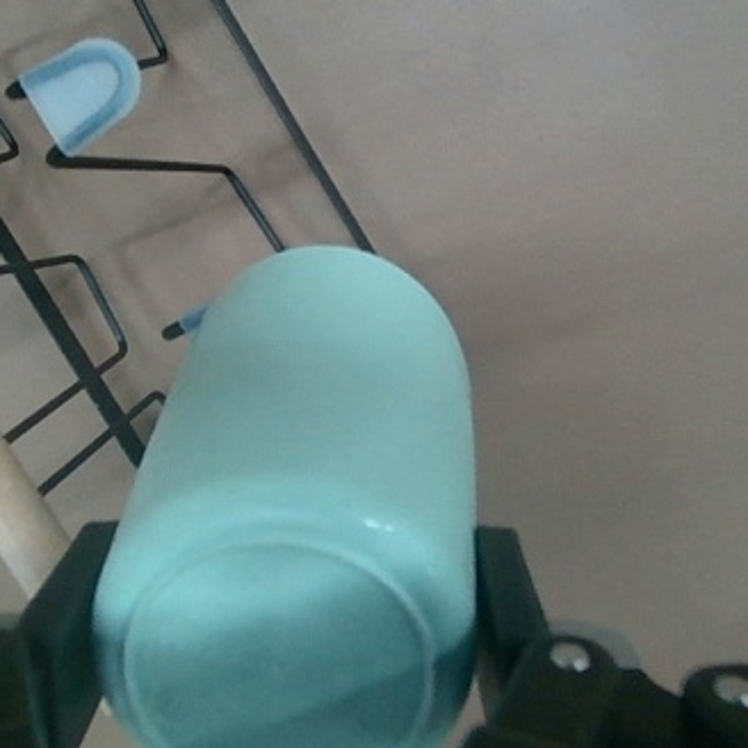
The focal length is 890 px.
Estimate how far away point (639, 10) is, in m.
0.317
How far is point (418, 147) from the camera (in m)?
0.337
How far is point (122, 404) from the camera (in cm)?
37.6
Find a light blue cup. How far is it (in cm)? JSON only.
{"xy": [283, 603], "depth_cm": 11.8}
